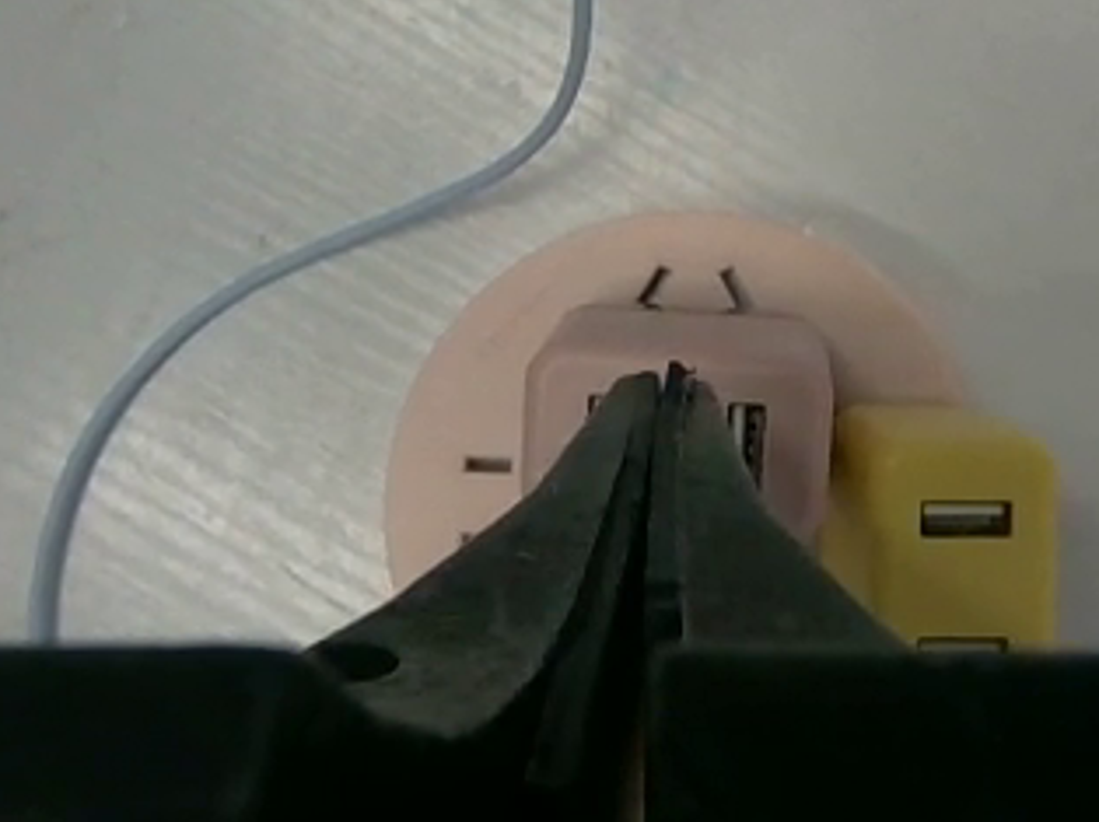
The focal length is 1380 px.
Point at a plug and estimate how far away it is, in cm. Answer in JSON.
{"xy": [943, 491], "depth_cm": 18.1}
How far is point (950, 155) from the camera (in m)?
0.257
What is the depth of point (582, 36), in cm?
25.9
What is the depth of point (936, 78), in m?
0.258
